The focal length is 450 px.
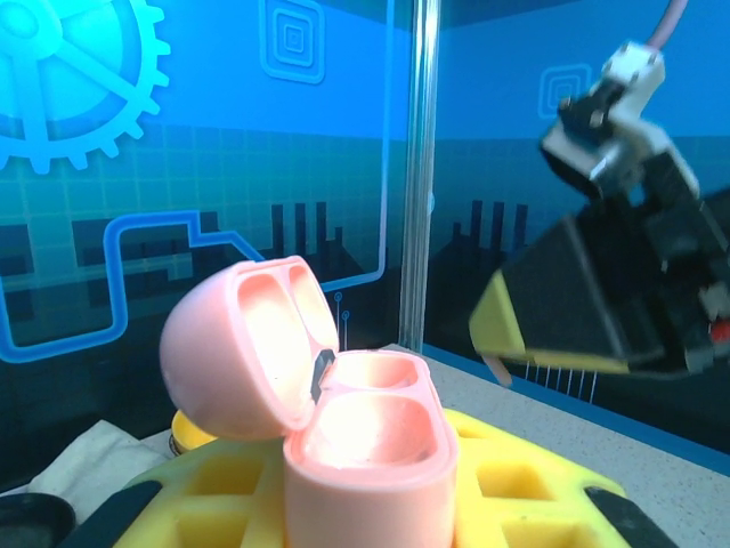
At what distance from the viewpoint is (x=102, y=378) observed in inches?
21.33

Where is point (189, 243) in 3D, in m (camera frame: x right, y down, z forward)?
(-0.234, -0.040, 0.592)

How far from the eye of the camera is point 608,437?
608 millimetres

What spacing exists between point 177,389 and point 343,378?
0.117 ft

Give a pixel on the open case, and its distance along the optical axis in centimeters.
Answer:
(367, 440), 6.6 centimeters

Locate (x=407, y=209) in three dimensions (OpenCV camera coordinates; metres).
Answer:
(0.085, -0.126, 0.880)

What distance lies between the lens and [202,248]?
0.605 metres

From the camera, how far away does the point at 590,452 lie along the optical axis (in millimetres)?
574

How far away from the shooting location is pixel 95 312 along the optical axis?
1.720 ft

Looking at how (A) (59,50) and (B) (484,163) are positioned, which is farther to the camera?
(B) (484,163)

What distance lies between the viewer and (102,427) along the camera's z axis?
520 mm

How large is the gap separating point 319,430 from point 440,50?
0.868 metres

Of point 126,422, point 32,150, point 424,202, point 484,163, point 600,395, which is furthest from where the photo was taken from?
point 424,202

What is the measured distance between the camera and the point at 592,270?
0.167 meters

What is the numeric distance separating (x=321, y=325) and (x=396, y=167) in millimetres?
784

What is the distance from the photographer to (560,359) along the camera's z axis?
0.612 ft

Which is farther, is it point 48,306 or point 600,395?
point 600,395

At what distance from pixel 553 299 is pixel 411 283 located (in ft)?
2.417
